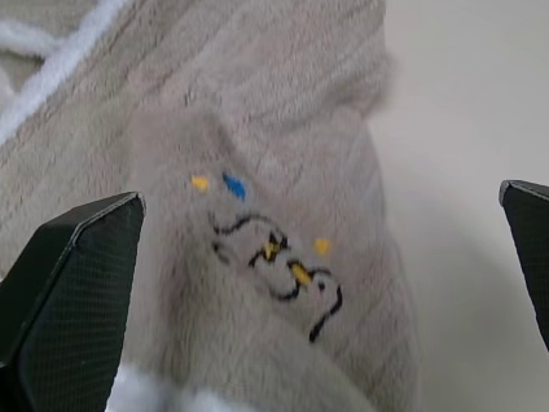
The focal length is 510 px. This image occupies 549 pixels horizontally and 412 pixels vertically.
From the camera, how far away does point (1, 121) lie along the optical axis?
160 mm

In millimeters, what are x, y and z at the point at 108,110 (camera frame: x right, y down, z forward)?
(-59, -34, 179)

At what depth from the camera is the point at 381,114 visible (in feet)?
0.68

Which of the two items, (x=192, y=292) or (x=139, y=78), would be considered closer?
(x=192, y=292)

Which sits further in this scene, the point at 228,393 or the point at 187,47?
the point at 187,47

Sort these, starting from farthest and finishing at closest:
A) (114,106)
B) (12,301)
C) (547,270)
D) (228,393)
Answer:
(114,106), (228,393), (547,270), (12,301)

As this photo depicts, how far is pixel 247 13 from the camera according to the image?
0.604 feet

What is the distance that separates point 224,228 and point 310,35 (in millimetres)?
84

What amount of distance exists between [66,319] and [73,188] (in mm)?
98

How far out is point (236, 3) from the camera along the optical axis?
0.18m

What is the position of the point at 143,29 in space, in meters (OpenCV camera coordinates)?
(-0.047, -0.063, 0.177)

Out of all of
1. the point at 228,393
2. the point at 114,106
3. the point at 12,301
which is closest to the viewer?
the point at 12,301

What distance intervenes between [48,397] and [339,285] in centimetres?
10.1

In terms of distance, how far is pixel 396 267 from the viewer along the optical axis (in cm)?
16.2

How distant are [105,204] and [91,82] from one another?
0.10 metres

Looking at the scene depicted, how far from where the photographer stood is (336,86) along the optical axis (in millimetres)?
192

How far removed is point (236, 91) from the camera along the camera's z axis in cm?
18.1

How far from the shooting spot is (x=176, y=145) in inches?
6.59

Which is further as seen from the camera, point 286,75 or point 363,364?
point 286,75

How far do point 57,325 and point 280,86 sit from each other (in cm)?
13.5

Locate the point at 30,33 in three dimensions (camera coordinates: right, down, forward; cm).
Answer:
(-9.1, -6.4, 18.5)

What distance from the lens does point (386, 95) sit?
21.3 cm

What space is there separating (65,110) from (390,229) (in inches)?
4.64
